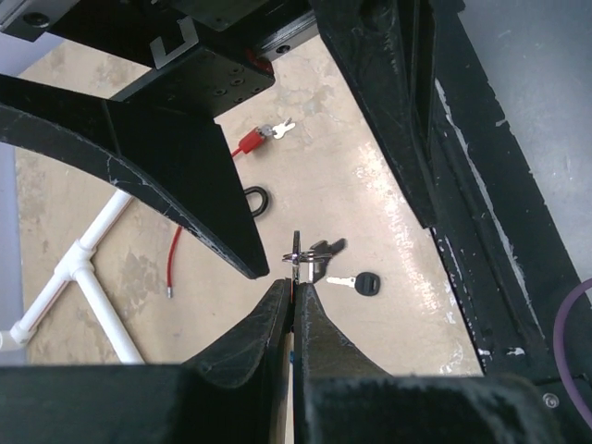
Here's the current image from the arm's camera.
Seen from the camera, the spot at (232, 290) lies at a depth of 20.9 in.
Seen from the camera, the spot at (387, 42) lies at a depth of 3.9 in.
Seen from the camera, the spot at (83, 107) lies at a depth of 5.1 in.
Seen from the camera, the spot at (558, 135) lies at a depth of 14.9 in.
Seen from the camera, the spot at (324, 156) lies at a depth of 19.8 in.
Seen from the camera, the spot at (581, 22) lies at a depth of 15.2 in.
